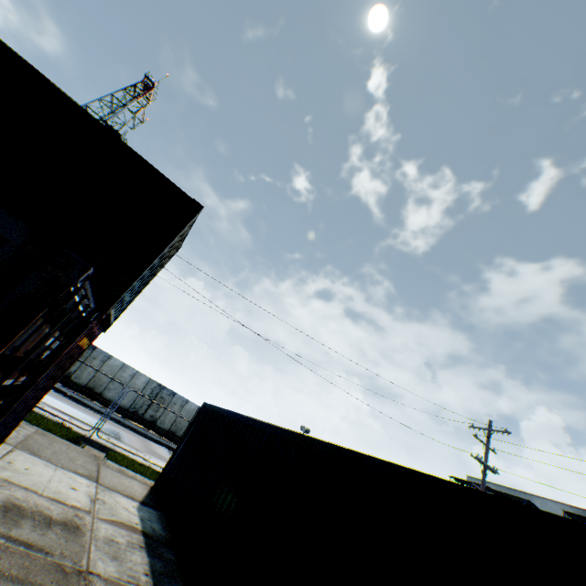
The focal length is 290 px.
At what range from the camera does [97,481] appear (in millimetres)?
7625

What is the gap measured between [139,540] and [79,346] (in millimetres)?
4047

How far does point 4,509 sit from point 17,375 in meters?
2.69

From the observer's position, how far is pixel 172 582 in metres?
5.05

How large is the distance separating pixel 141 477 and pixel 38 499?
5.53 m

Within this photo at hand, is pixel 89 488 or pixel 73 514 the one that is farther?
pixel 89 488

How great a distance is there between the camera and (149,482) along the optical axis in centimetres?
1011

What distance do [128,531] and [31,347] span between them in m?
5.08

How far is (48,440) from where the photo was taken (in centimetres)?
852

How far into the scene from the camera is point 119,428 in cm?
1864

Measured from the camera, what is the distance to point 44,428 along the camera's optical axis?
9.48 m

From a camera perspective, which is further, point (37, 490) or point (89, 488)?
point (89, 488)

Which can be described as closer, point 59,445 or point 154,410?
point 59,445

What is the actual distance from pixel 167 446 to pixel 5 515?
19865 mm

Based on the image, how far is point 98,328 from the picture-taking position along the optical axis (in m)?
6.08

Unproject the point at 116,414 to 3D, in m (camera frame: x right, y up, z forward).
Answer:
(-13.83, -9.52, 22.98)

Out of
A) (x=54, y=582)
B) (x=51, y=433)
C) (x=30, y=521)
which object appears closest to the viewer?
(x=54, y=582)

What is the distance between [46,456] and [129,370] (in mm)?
18487

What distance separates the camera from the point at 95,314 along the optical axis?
15.5 feet

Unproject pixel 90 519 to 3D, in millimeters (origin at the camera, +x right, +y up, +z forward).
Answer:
(-3864, -4317, 5582)

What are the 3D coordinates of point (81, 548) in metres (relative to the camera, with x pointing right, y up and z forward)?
(-3.33, -4.01, 4.61)

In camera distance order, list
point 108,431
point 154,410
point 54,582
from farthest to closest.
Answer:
point 154,410 > point 108,431 > point 54,582

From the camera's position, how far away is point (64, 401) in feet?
57.2
